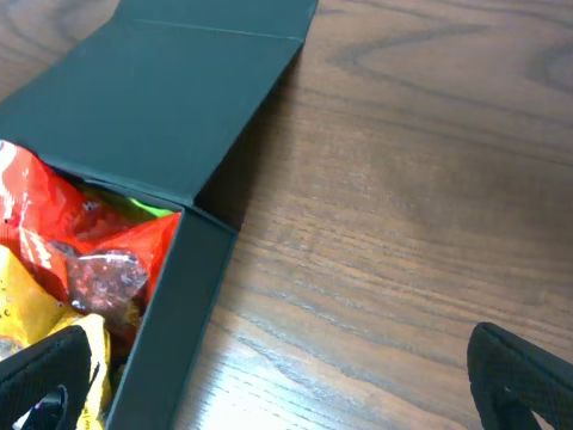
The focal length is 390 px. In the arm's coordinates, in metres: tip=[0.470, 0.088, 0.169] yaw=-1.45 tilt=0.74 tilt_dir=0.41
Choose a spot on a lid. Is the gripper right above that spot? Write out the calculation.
Lid: at (131, 115)
Going straight down, the gripper lands at: (340, 333)
Offset right in the image ~ -0.135 m
Offset up in the image ~ 0.147 m
Image right, in the arm's axes = (cos(yaw), sin(yaw)) = (cos(-1.45), sin(-1.45)) = (0.121, -0.993)
Image up, in the arm's axes = (-sin(yaw), cos(yaw)) = (0.993, 0.121)
Move = offset right * image right + offset up * image up = -0.135 * (0.121, -0.993) + 0.147 * (0.993, 0.121) = (0.130, 0.152) m
Target = tip + move = (0.470, 0.088) + (0.130, 0.152) = (0.600, 0.240) m
Length of the move = sqrt(0.130**2 + 0.152**2) = 0.200 m
Lined up (within 0.02 m)? 0.200 >= 0.02, so no
